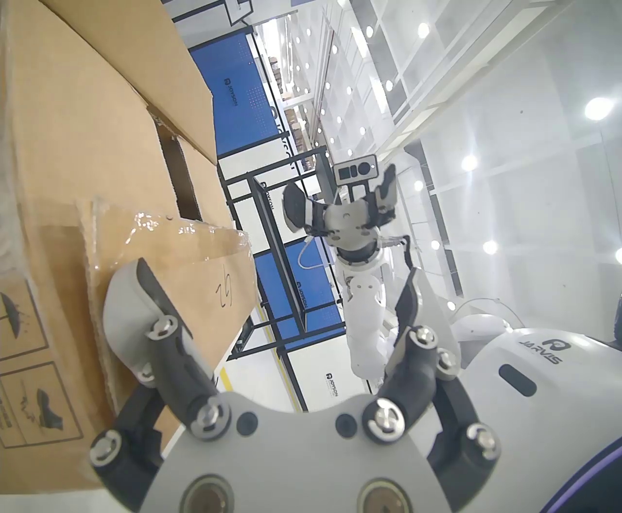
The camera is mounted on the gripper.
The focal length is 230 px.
I want to know how far the spot at pixel x=423, y=216 is from the spot at pixel x=61, y=412.
[1] 3.32 m
[2] 1.00 m
[3] 6.04 m
[4] 1.82 m
3

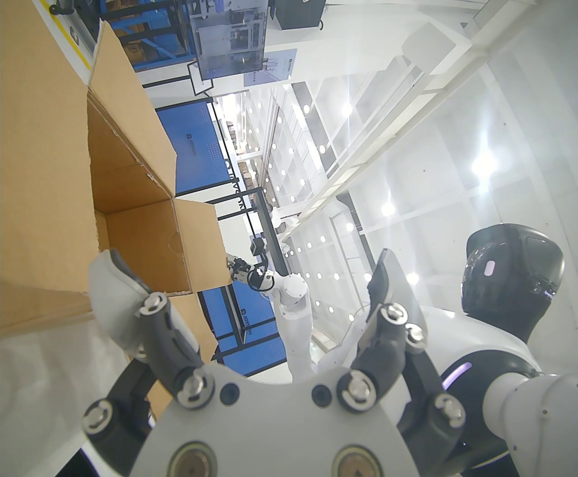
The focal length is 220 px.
I want to know how far the spot at pixel x=64, y=204 is from the spot at pixel x=453, y=179.
[1] 3.47 m
[2] 6.12 m
2

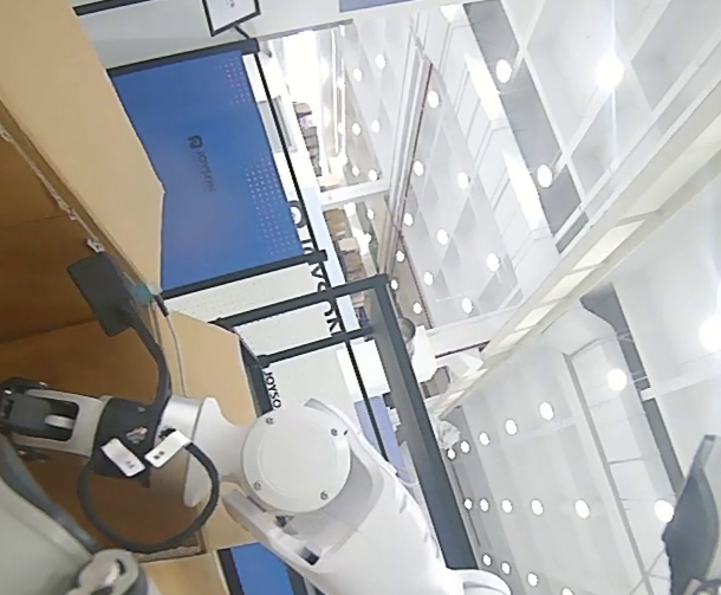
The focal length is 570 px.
I want to know how far the spot at pixel x=436, y=246 is from the spot at pixel x=636, y=141.
[1] 1.11 m
[2] 2.24 m
2

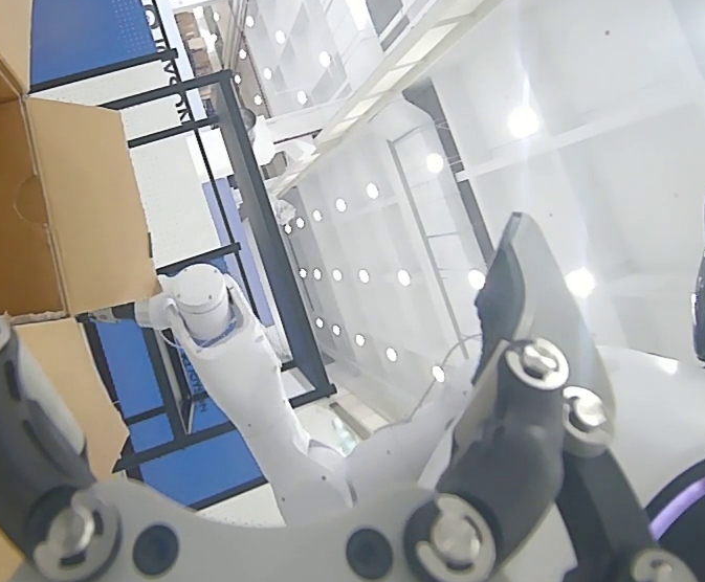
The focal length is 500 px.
I want to know how far the spot at pixel x=64, y=49 is from the spot at pixel x=158, y=32.
[1] 0.64 m
[2] 0.35 m
[3] 2.08 m
[4] 1.15 m
1

